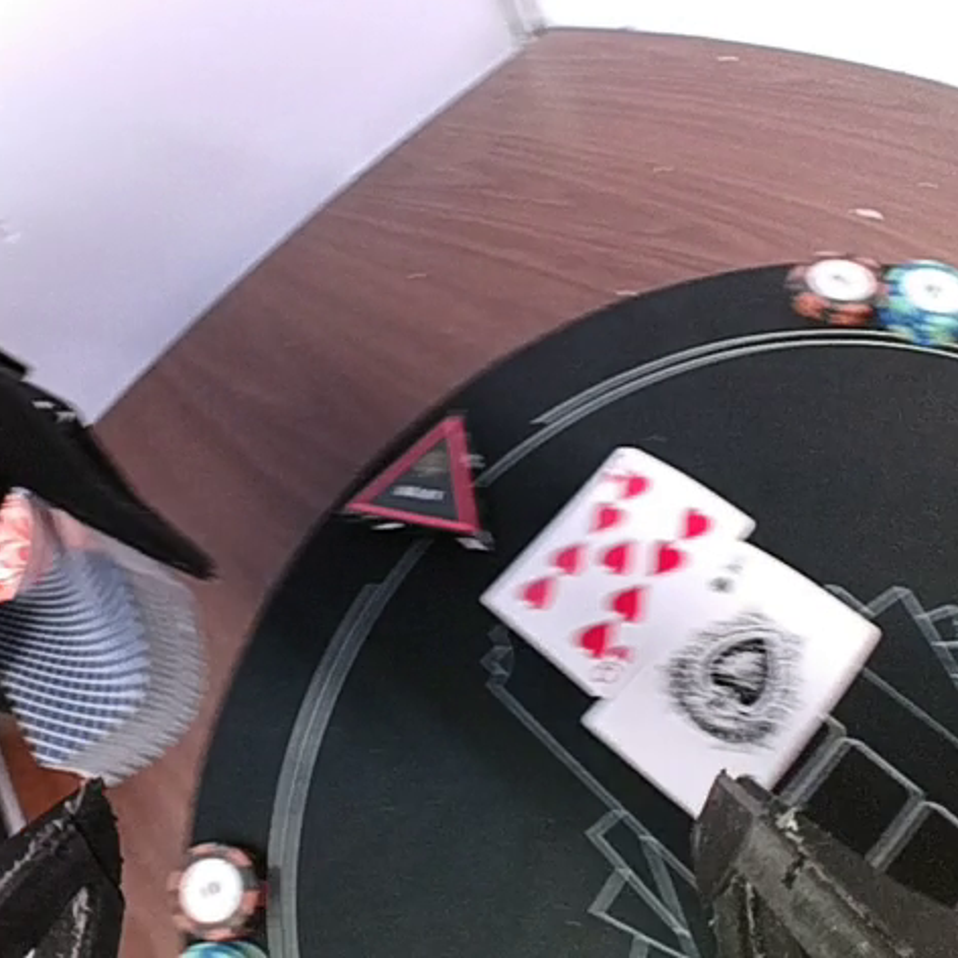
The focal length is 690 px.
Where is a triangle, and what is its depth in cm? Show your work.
Location: (423, 490)
Edges: (353, 497), (471, 475)
Size in the image = √((471 − 353)² + (497 − 475)²) = 120 px
True size ≈ 5.4 cm
Depth = focal length × true size ÷ size in the image = 690 × 5.4 ÷ 120 = 31.1 cm
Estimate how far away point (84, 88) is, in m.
0.41
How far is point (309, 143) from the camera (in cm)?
52.9
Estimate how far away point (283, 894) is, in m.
0.22
